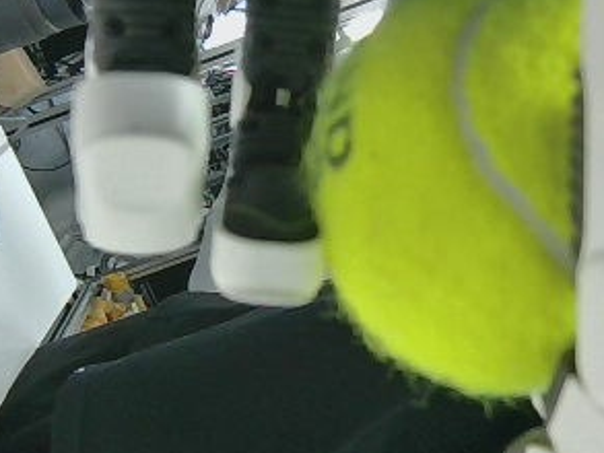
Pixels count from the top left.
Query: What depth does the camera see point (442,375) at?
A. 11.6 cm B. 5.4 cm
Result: A
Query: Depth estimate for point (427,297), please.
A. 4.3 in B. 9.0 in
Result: A
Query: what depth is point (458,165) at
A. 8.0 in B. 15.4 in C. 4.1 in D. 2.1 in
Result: C
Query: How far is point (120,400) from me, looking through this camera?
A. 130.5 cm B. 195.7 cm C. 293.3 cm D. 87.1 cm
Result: D
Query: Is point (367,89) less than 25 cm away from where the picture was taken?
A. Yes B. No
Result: A
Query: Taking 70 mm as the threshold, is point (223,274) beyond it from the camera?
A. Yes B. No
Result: A
